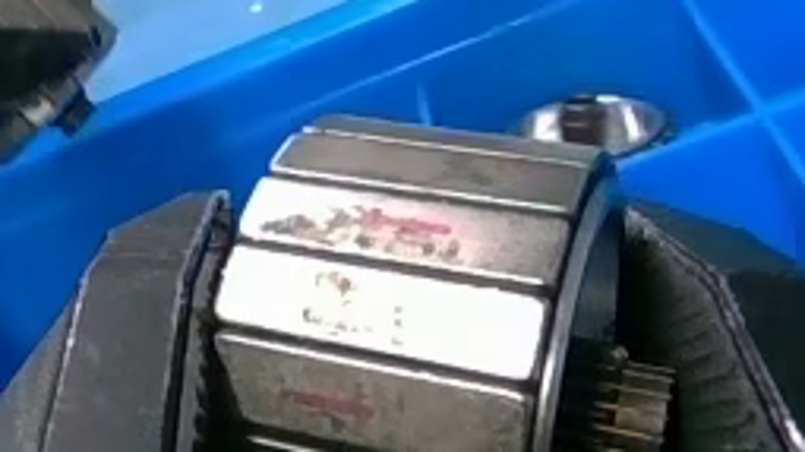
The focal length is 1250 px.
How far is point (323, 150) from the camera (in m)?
0.094
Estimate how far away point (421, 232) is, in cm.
8.4
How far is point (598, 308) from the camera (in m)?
0.086
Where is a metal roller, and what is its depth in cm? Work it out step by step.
Pixel: (434, 393)
Opposite edges: (224, 366), (666, 419)
Apparent span = √((666 - 224)² + (419 - 366)²) = 445 px
Physical span ≈ 2.9 cm
Distance = focal length · physical span / apparent span = 1250 · 2.9 / 445 = 8.1 cm
